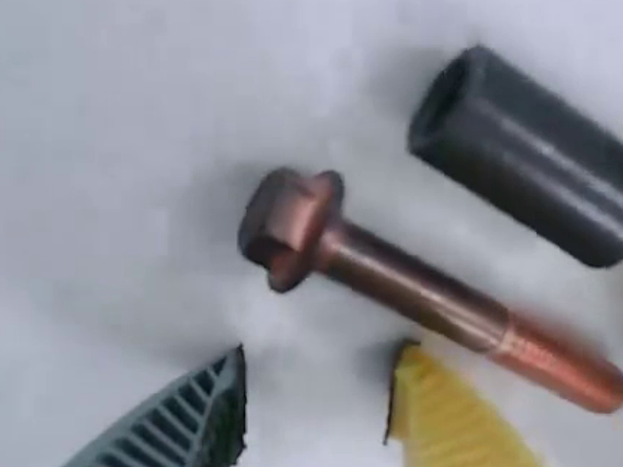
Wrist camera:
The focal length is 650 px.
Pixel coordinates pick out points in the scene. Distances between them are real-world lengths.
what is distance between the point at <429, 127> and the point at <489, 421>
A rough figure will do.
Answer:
5 cm.
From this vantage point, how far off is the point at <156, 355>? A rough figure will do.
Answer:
12 cm.
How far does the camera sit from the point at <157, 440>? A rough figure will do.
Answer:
10 cm.
